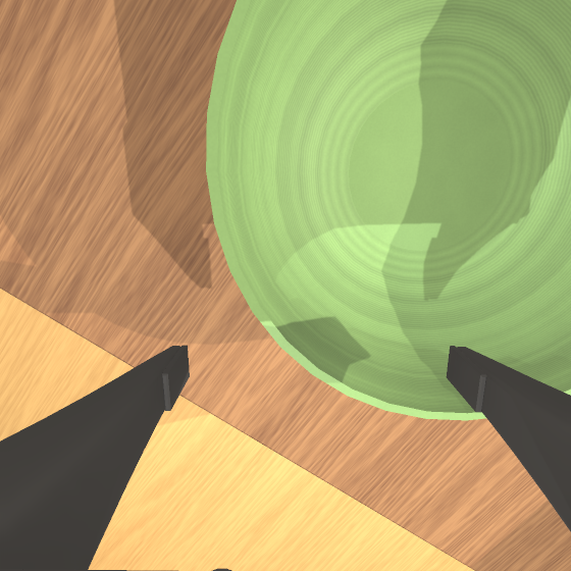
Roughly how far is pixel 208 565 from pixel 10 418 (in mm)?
698

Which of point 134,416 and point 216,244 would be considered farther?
point 216,244

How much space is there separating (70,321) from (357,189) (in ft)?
0.48

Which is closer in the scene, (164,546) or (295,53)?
(295,53)

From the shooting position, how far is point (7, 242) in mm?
163

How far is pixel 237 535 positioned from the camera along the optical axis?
1065 mm

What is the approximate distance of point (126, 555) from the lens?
1071 mm

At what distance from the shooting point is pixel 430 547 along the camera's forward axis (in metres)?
1.10

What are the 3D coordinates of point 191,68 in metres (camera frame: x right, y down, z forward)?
(-0.038, -0.086, 0.147)

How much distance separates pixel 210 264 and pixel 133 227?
0.04m

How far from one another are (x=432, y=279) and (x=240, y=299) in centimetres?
8.9

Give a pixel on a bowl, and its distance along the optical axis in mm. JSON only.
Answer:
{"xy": [399, 188], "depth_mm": 159}

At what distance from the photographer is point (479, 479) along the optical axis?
0.21 m

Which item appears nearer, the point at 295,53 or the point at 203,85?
the point at 295,53

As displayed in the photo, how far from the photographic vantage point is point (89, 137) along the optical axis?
0.501 ft

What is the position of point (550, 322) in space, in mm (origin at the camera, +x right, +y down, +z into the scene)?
(106, 15, 148)

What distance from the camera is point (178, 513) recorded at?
3.397 feet

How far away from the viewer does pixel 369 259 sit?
165mm
